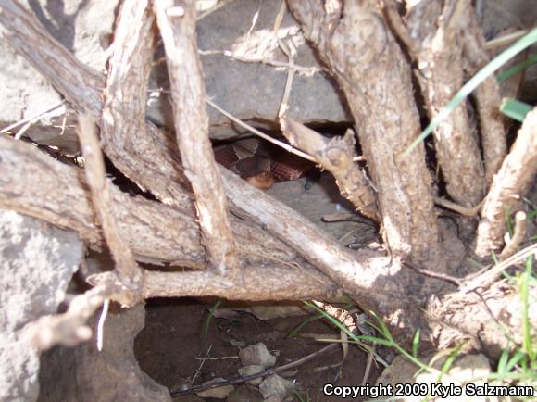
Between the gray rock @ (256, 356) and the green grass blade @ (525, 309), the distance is 0.308 m.
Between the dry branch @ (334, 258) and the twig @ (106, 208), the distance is 0.217 m.
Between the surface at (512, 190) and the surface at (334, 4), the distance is 0.194 m.
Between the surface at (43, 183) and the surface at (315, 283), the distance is 0.248 m.
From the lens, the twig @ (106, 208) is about 0.561 m away.
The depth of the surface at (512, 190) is 0.617 m.
